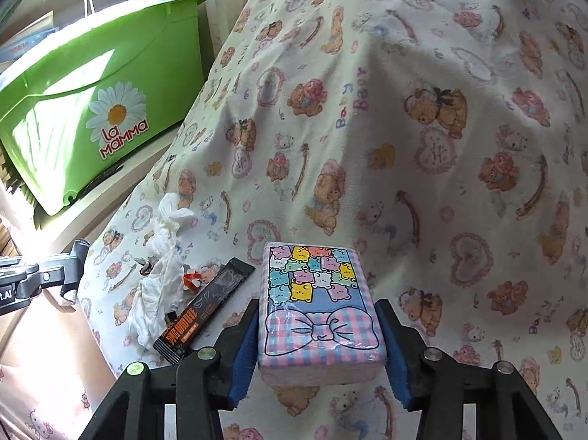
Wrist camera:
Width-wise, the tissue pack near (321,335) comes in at 48 millimeters.
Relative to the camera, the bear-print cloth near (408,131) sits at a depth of 135 millimeters.
